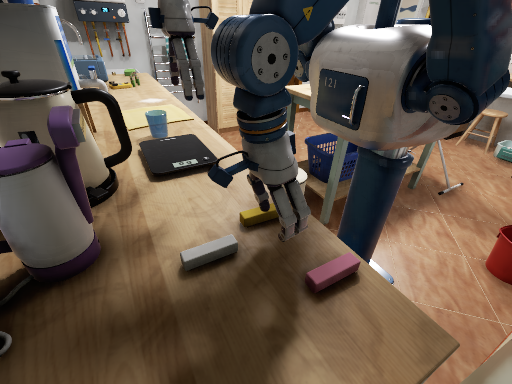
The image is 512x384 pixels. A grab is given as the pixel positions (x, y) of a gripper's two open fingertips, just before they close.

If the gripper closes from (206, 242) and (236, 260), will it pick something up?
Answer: Yes

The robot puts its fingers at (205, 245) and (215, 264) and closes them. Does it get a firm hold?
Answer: Yes

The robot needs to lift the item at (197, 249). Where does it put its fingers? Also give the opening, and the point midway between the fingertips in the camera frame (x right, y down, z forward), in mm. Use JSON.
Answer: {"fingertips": [[198, 242], [222, 269]], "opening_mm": 74, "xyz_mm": [-75, 102, 406]}

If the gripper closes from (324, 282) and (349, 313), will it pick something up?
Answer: No

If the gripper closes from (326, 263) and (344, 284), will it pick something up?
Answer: Yes

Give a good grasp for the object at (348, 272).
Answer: [[322, 264], [343, 286]]

